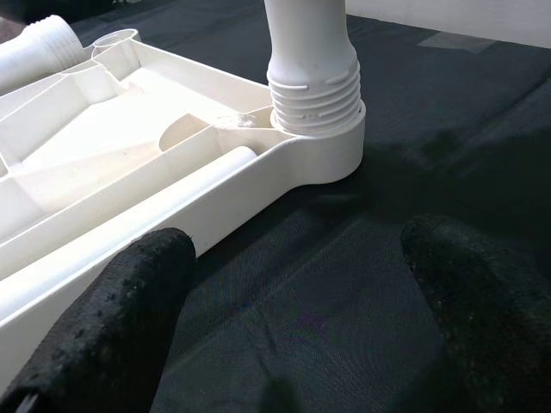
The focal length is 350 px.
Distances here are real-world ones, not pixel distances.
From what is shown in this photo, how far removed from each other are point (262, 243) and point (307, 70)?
100 mm

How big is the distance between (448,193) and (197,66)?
23.7 centimetres

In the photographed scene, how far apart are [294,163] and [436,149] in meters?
0.104

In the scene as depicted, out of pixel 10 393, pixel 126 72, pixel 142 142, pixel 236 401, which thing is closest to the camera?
pixel 10 393

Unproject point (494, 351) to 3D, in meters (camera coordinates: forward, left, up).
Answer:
(0.064, -0.039, -0.027)

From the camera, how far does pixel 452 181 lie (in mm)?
218

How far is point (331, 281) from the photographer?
184 millimetres

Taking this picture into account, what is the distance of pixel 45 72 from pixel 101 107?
71mm

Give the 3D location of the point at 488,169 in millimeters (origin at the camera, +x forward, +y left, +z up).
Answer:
(219, -131, 22)

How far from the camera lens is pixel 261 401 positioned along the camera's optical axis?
0.149 metres

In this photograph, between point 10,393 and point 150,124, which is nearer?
point 10,393

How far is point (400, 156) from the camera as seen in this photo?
0.799 feet

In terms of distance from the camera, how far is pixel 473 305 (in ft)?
0.226

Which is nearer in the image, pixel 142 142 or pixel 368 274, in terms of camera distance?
pixel 368 274

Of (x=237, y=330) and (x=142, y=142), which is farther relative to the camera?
(x=142, y=142)

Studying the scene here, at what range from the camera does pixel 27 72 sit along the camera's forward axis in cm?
36.6

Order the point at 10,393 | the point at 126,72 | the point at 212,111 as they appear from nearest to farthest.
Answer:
the point at 10,393, the point at 212,111, the point at 126,72

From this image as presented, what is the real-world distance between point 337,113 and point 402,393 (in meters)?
0.137

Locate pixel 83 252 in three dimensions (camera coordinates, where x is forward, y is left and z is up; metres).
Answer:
(0.184, 0.104, -0.025)

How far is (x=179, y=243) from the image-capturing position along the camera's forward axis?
89mm

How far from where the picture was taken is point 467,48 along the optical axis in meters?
0.348

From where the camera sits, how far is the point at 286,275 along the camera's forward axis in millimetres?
191

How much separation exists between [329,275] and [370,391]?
0.059 metres
